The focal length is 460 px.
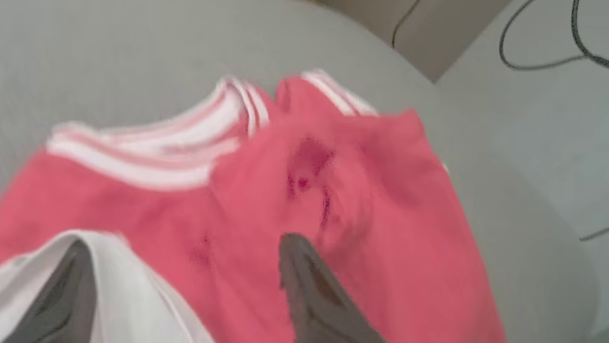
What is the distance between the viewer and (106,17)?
30.2 centimetres

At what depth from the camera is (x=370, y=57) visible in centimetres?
60.9

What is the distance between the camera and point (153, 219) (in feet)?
0.62

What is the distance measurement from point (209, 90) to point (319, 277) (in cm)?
24.0

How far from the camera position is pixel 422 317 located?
209 mm

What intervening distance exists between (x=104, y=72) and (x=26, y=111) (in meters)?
0.07

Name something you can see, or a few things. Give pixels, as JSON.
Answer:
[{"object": "garment", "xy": [338, 247]}]

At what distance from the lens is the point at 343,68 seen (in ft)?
1.69

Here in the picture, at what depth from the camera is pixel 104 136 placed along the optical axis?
0.690 feet

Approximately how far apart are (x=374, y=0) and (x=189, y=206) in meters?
0.68

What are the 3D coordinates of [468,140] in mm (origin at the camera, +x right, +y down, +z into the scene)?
(178, -32, 579)

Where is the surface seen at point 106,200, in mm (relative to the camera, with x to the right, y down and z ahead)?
(-81, 11, 180)

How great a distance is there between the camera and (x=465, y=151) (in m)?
0.55

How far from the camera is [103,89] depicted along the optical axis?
0.24 meters
